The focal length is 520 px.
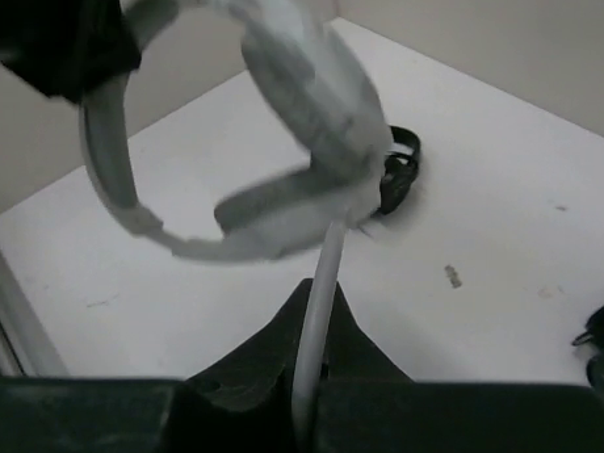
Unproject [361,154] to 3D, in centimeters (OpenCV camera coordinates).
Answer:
(3.5, -4.2, 29.8)

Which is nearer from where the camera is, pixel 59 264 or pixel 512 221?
pixel 512 221

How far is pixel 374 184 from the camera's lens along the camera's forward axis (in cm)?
32.5

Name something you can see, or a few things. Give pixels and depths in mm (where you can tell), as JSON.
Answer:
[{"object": "headphones", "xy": [303, 99], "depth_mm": 290}, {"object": "ear cup", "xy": [401, 171], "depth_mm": 616}, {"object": "cable", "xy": [327, 276]}]

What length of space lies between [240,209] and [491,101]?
0.54 m

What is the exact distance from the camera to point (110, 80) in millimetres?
341

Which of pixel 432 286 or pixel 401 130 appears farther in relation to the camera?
pixel 401 130

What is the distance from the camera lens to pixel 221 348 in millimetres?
572

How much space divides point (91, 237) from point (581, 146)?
0.67 m

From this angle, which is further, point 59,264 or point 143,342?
point 59,264

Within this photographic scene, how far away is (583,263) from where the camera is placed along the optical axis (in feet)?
1.82

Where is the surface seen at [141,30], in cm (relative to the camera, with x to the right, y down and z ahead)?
(-10.5, -12.8, 34.3)

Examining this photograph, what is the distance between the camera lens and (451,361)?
1.678ft

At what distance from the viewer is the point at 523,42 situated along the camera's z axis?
684mm

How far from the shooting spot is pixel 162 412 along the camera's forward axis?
0.109ft

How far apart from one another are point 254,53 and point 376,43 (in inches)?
26.24

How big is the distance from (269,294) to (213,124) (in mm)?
350

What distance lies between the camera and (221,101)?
87.0 cm
